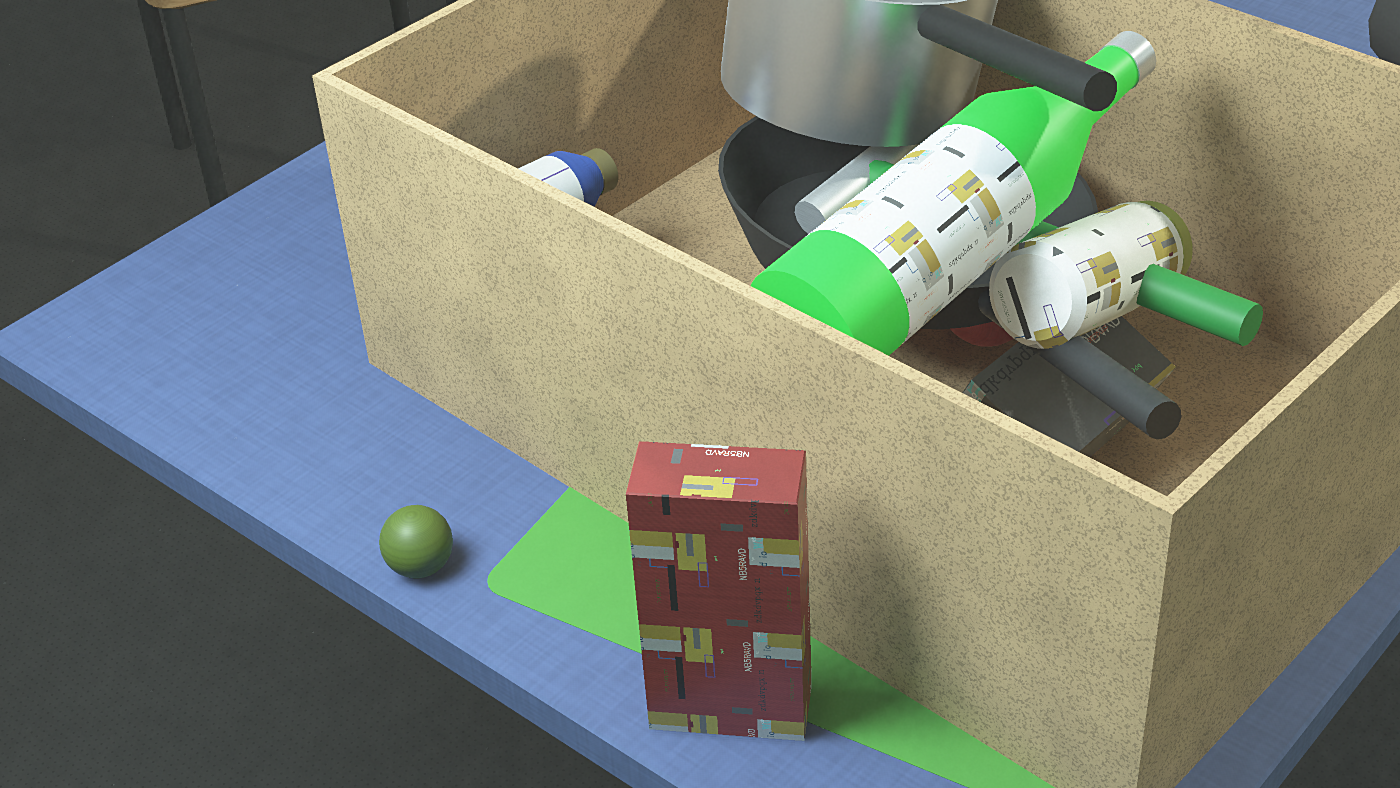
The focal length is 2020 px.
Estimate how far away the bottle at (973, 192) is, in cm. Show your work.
Real size ≈ 7.4 cm
Endpoints: (928, 137), (1015, 244)
Size in the image = √((1015 − 928)² + (244 − 137)²) = 138 px
Depth = focal length × real size ÷ size in the image = 2020 × 7.4 ÷ 138 = 108.3 cm
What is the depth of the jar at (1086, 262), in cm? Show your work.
Real size ≈ 5.9 cm
Endpoints: (1068, 224), (1113, 319)
Size in the image = √((1113 − 1068)² + (319 − 224)²) = 105 px
Depth = focal length × real size ÷ size in the image = 2020 × 5.9 ÷ 105 = 113.5 cm
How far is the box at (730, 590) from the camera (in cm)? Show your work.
Real size ≈ 8.8 cm
Endpoints: (636, 593), (808, 588)
Size in the image = √((808 − 636)² + (593 − 588)²) = 172 px
Depth = focal length × real size ÷ size in the image = 2020 × 8.8 ÷ 172 = 103.3 cm
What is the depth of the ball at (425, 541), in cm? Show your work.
Real size ≈ 4.2 cm
Endpoints: (379, 541), (452, 541)
Size in the image = 452 − 379 = 73 px
Depth = focal length × real size ÷ size in the image = 2020 × 4.2 ÷ 73 = 116.2 cm
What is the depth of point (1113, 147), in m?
1.326
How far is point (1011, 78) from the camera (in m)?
1.358
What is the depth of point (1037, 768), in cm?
104.6
